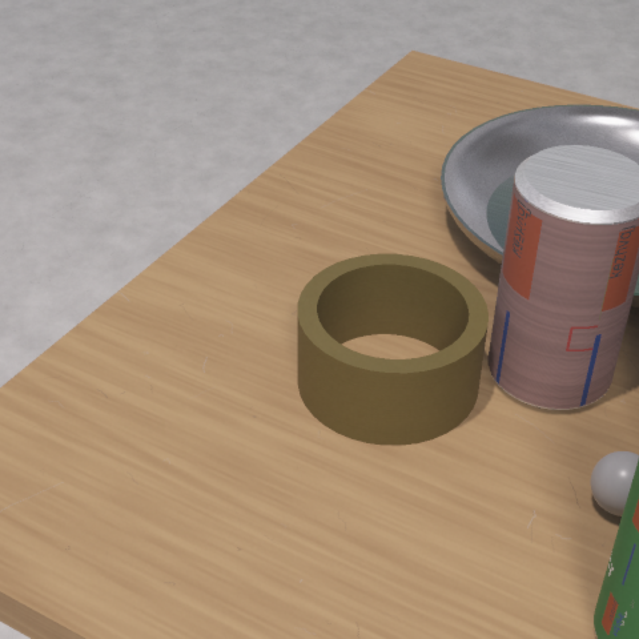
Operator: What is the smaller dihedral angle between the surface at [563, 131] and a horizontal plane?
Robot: around 40°
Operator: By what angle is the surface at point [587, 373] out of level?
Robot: around 90°
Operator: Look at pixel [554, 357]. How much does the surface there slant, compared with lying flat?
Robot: around 90°
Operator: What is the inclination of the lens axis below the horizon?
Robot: around 39°
